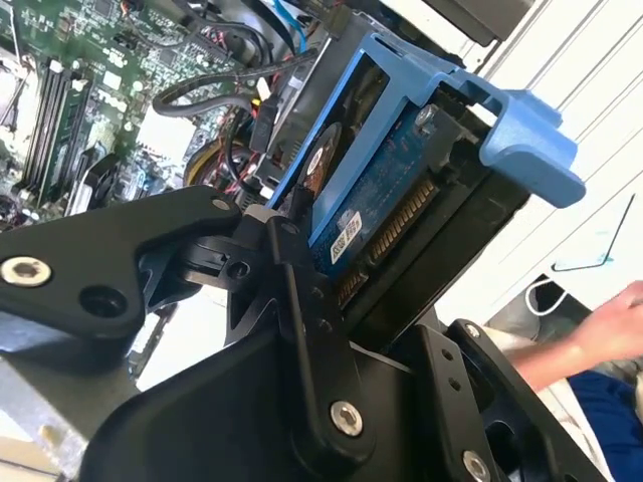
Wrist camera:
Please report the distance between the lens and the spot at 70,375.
63 millimetres
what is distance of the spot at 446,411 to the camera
80 millimetres
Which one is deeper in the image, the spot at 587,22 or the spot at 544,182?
the spot at 587,22
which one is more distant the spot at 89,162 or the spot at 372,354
the spot at 89,162
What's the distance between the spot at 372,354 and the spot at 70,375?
62 millimetres
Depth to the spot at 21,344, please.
61 millimetres
